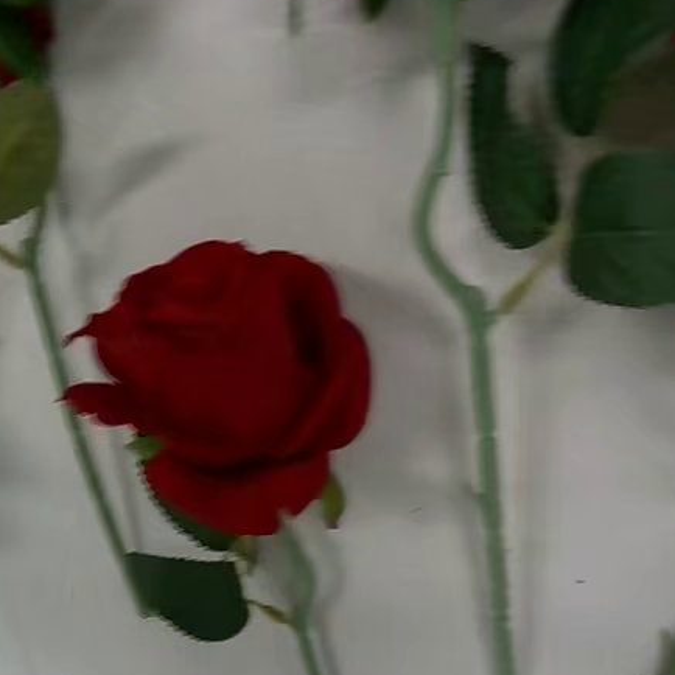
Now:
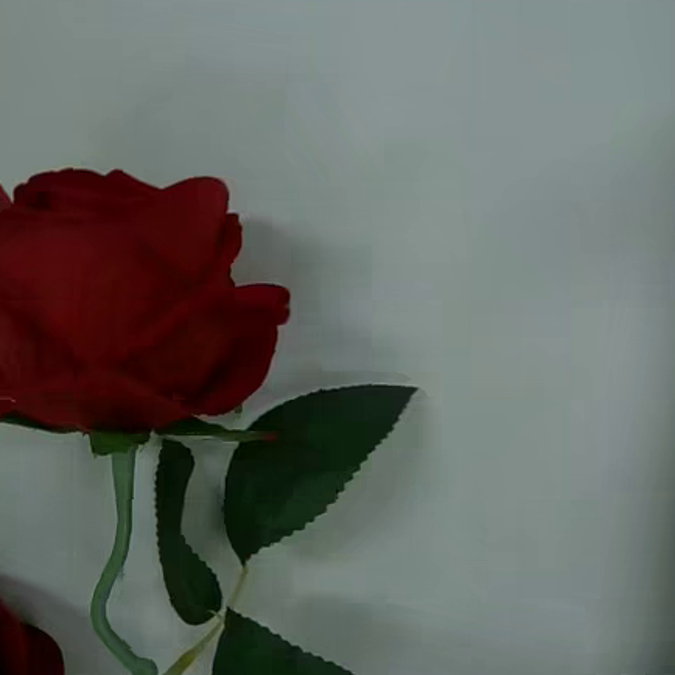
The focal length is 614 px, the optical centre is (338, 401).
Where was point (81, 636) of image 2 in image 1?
[388, 319]
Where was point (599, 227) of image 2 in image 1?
out of view
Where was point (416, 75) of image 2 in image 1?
out of view
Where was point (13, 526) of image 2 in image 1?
[312, 200]
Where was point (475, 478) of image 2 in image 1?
out of view
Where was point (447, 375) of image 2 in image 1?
out of view
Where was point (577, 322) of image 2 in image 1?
out of view
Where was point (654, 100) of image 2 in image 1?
out of view
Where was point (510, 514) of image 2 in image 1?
out of view
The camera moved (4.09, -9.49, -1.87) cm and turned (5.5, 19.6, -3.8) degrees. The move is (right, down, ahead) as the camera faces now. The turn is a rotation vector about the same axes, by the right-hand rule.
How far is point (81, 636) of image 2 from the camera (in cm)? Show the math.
Match in image 1: (388, 319)
Lens distortion: small
Corrected for the turn = (388, 319) rotated by (-5.5, -19.6, 3.8) degrees = (178, 374)
Disparity in y = 374 - 636 = -262 px
Pixels from centre = 374 - 401 = -27 px
Depth = (focal length * move down - pixels from centre * move ahead) / disparity = (614 * (-9.49) - (-27) * (-1.87)) / (-262) = (-5826.86 - 50.49) / (-262) = -5877.35 / (-262) = 22.4 cm
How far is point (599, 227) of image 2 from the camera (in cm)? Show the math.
Match in image 1: out of view, so can't triangulate
Depth: about 17.8 cm
